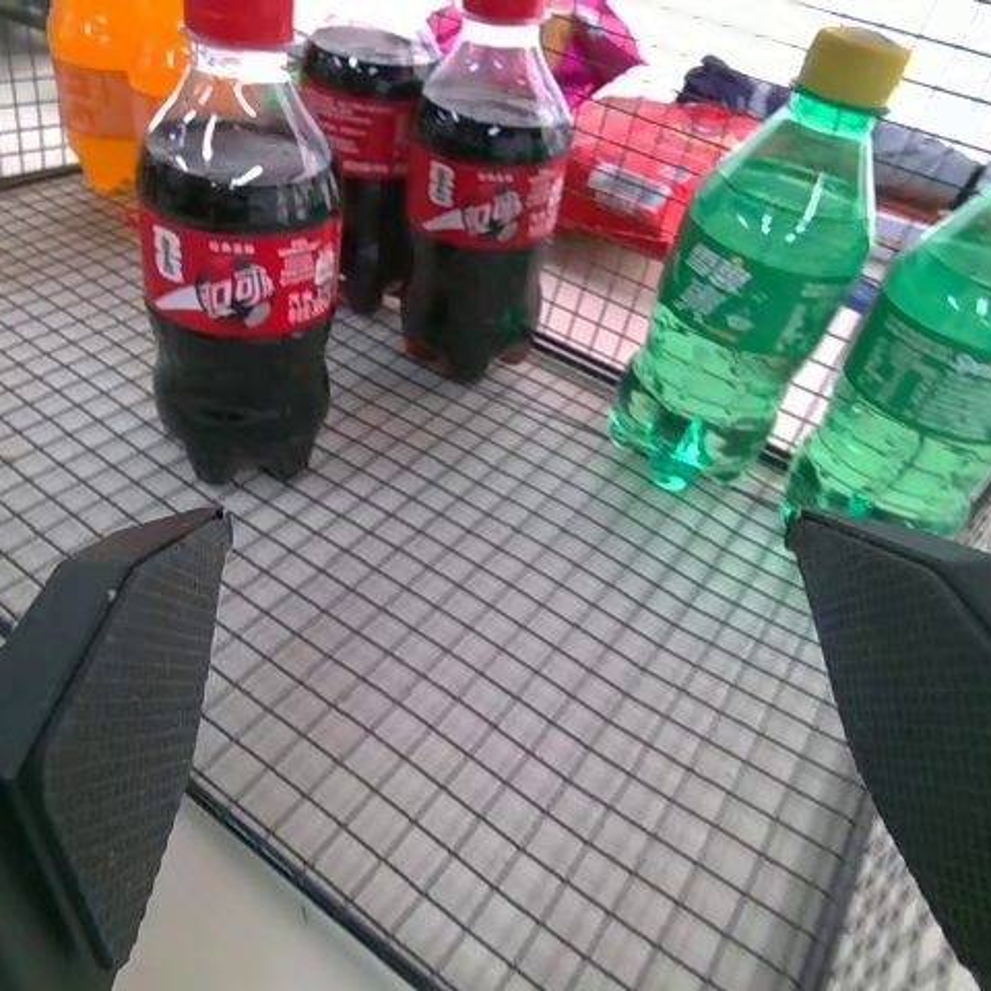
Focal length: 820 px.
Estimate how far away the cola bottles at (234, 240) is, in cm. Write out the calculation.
Physical size ≈ 5.9 cm
Opposite edges: (142, 245), (340, 235)
Size in pixels = √((340 − 142)² + (245 − 235)²) = 198 px
Distance from the camera = focal length × physical size / size in pixels = 820 × 5.9 / 198 = 24.4 cm
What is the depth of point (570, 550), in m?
0.296
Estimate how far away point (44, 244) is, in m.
0.405
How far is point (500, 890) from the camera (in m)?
0.199
